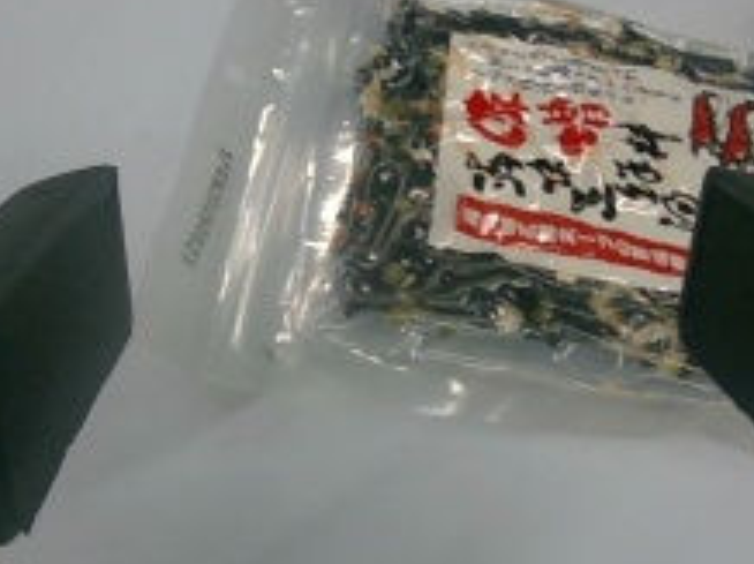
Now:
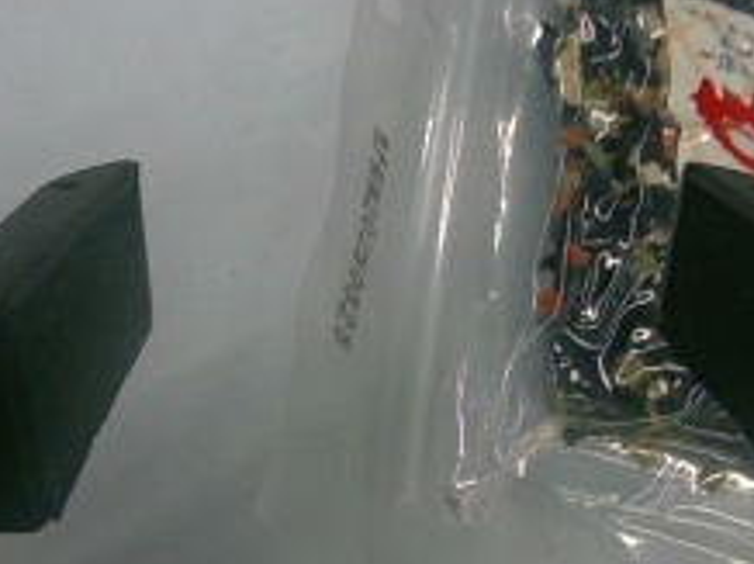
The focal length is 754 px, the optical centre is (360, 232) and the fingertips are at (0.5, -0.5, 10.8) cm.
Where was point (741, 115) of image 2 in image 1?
[501, 108]
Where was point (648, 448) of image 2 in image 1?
[401, 315]
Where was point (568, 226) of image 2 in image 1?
[357, 193]
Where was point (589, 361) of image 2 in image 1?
[358, 266]
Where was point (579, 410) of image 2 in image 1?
[353, 295]
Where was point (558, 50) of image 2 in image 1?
[364, 85]
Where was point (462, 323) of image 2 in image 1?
[278, 255]
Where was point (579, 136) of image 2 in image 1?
[374, 137]
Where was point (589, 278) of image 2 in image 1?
[370, 223]
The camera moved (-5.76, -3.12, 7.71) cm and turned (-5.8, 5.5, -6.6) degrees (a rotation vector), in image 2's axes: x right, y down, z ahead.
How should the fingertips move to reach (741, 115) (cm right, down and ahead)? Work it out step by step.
In image 1: (501, 108)
Lens distortion: small
Without the rotation = (501, 108) rotated by (5.8, -5.5, 6.6) degrees = (447, 44)
Disparity in x = 447 - 741 = -294 px
Pixels from centre = 447 - 360 = 87 px
Depth = (focal length * move right - pixels from centre * move ahead) / disparity = (754 * (-5.76) - 87 * 7.71) / (-294) = (-4343.04 - 670.77) / (-294) = -5013.81 / (-294) = 17.1 cm
Right of the camera = (x - centre x) * depth / focal length = (741 - 360) * 17.1 / 754 = 8.6 cm
Down from the camera = (y - centre y) * depth / focal length = (115 - 232) * 17.1 / 754 = -2.7 cm
Offset = (right, down, depth) - fingertips = (8.6, -2.7, 17.1) - (0.5, -0.5, 10.8) = (8.1, -2.2, 6.3) cm
Between the fingers? no
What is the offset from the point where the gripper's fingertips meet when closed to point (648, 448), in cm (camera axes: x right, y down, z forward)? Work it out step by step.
In image 1: (401, 315)
Lens distortion: small
Without the rotation = (401, 315) rotated by (5.8, -5.5, 6.6) degrees = (323, 238)
Disparity in x = 323 - 648 = -325 px
Pixels from centre = 323 - 360 = -37 px
Depth = (focal length * move right - pixels from centre * move ahead) / disparity = (754 * (-5.76) - (-37) * 7.71) / (-325) = (-4343.04 - (-285.27)) / (-325) = -4057.77 / (-325) = 12.5 cm
Right of the camera = (x - centre x) * depth / focal length = (648 - 360) * 12.5 / 754 = 4.8 cm
Down from the camera = (y - centre y) * depth / focal length = (448 - 232) * 12.5 / 754 = 3.6 cm
Offset = (right, down, depth) - fingertips = (4.8, 3.6, 12.5) - (0.5, -0.5, 10.8) = (4.3, 4.1, 1.7) cm
Between the fingers? no
